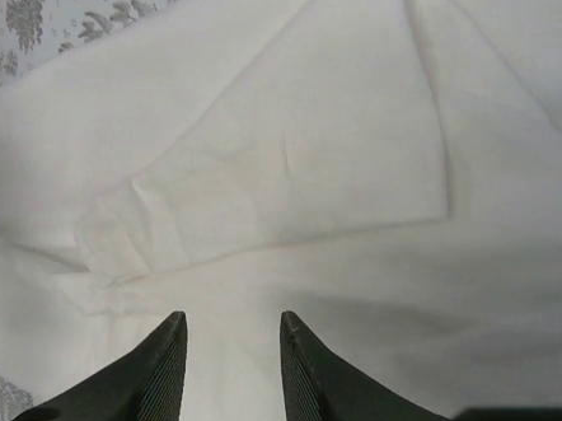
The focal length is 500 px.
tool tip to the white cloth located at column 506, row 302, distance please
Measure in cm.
7.7 cm.
